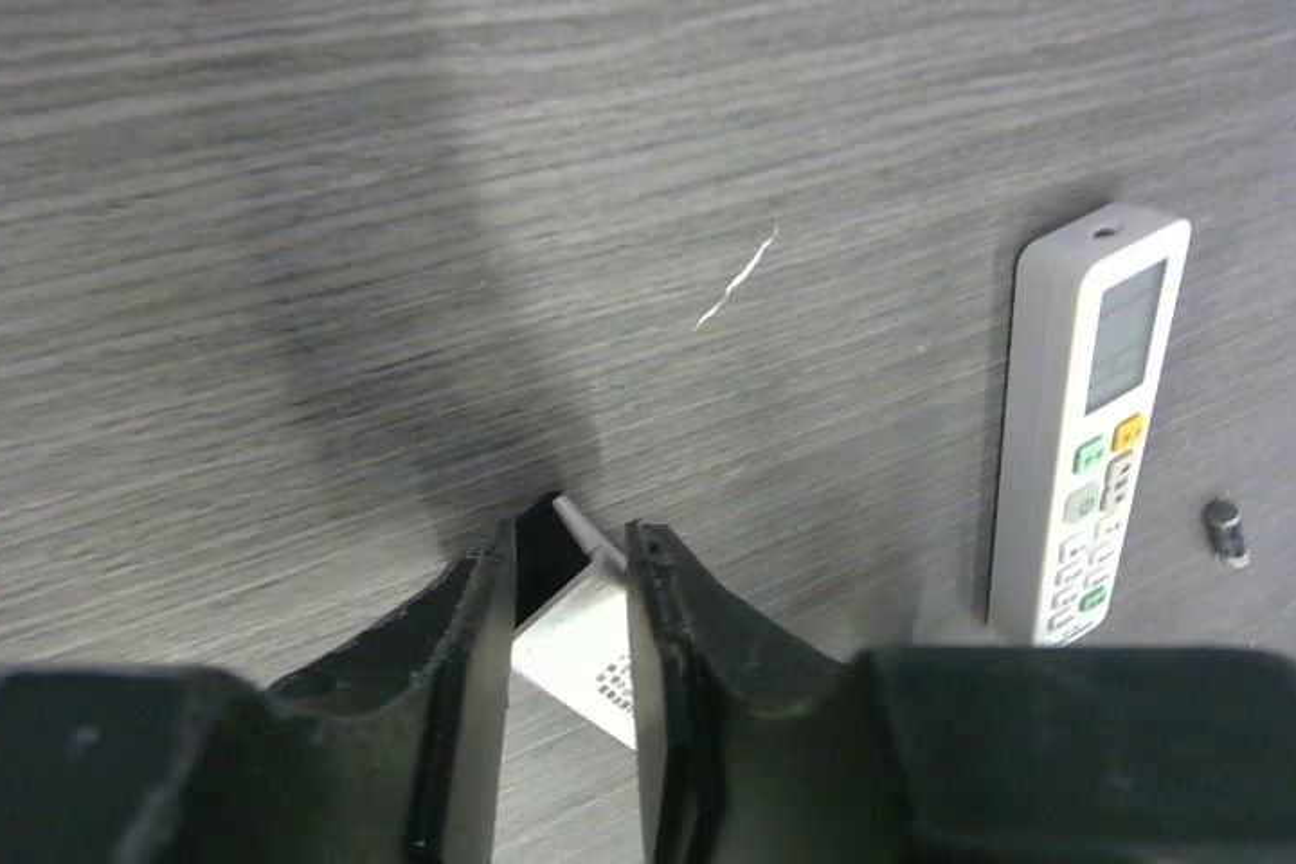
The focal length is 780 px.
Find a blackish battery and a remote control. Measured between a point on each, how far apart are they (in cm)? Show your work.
Blackish battery: pixel (1223, 517), depth ≈ 29.9 cm
Remote control: pixel (1097, 274), depth ≈ 17.6 cm
Offset in the image plane ≈ 14.6 cm
Depth offset = 29.9 − 17.6 = 12.3 cm
Total distance = √(offset in the image plane² + depth offset²) = √(14.6² + 12.3²) = 19.1 cm
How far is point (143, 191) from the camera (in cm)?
11.0
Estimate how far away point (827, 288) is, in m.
0.17
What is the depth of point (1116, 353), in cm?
19.4
